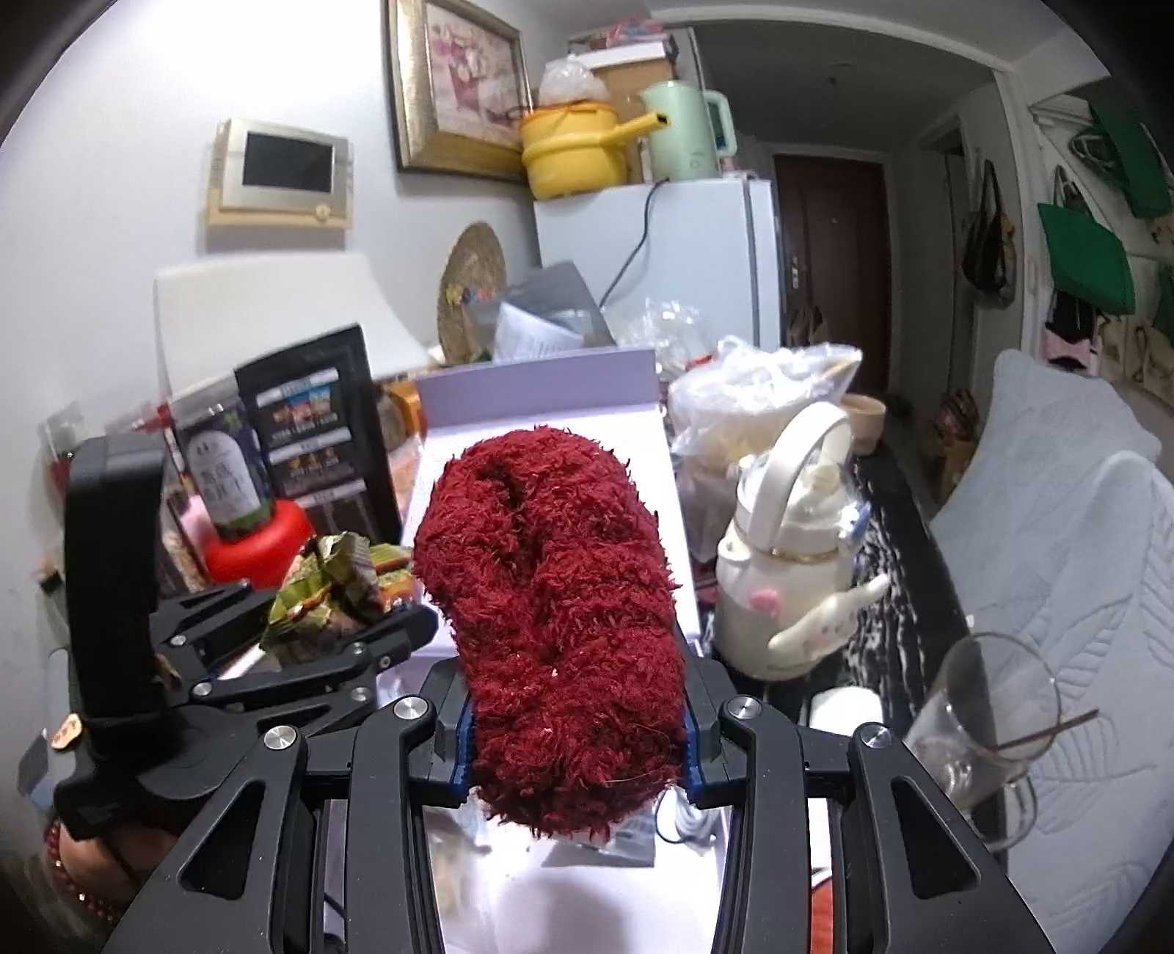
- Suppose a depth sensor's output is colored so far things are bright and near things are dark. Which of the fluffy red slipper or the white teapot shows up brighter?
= the white teapot
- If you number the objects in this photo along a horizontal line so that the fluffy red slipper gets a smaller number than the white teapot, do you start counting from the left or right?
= left
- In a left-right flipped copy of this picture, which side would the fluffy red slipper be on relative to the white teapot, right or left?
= right
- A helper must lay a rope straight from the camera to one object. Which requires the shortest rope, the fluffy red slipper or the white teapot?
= the fluffy red slipper
